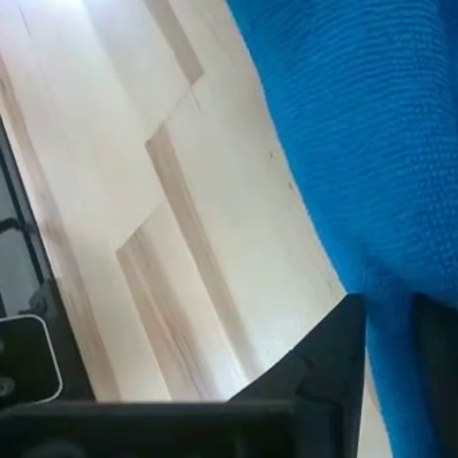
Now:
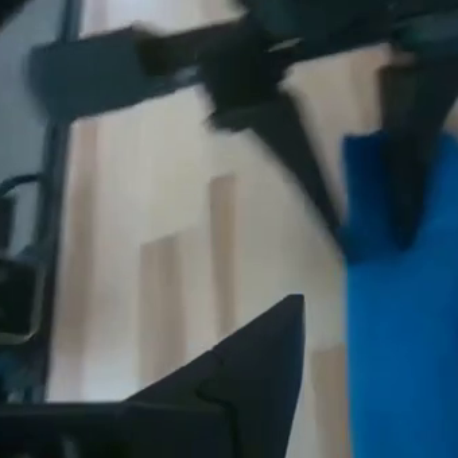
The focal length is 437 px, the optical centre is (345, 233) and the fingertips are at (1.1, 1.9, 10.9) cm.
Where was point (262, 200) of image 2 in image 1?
[202, 142]
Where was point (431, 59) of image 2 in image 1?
out of view
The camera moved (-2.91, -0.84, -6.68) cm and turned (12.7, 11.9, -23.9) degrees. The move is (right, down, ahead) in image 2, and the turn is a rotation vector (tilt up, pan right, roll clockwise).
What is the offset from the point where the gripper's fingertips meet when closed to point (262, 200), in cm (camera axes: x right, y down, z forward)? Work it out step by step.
Same point in image 1: (202, 142)
Lens distortion: small
With the camera's turn undone = (202, 142) rotated by (-12.7, -11.9, 23.9) degrees = (136, 163)
Parallax in x = 136 − 262 = -126 px
Pixels from centre = 136 − 345 = -209 px
Depth = (focal length × move right − pixels from centre × move ahead) ÷ parallax = (437 × (-2.91) − (-209) × (-6.68)) ÷ (-126) = (-1271.67 − 1396.12) ÷ (-126) = -2667.79 ÷ (-126) = 21.2 cm
Right of the camera = (x − centre x) × depth ÷ focal length = (262 − 345) × 21.2 ÷ 437 = -4.0 cm
Down from the camera = (y − centre y) × depth ÷ focal length = (200 − 233) × 21.2 ÷ 437 = -1.6 cm
Offset = (right, down, depth) − fingertips = (-4.0, -1.6, 21.2) − (1.1, 1.9, 10.9) = (-5.1, -3.5, 10.3) cm
Would closing now pinch that exact spot? no
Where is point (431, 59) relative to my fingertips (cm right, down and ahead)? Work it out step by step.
Same point in image 1: out of view, so can't triangulate
Depth ≈ 15.6 cm
Right of the camera = (x − centre x) × depth ÷ focal length = (431 − 345) × 15.6 ÷ 437 = 3.1 cm
Down from the camera = (y − centre y) × depth ÷ focal length = (59 − 233) × 15.6 ÷ 437 = -6.2 cm
Offset = (right, down, depth) − fingertips = (3.1, -6.2, 15.6) − (1.1, 1.9, 10.9) = (2.0, -8.1, 4.7) cm
Would closing now pinch that exact spot? no
